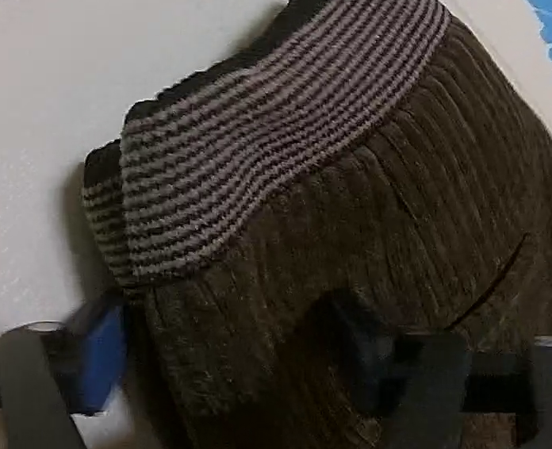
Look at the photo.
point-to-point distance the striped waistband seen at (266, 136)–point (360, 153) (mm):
28
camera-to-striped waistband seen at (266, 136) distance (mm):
148
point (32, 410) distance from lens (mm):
76
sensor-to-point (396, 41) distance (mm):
170
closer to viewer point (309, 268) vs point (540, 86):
point (309, 268)
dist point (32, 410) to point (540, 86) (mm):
337
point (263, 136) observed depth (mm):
147
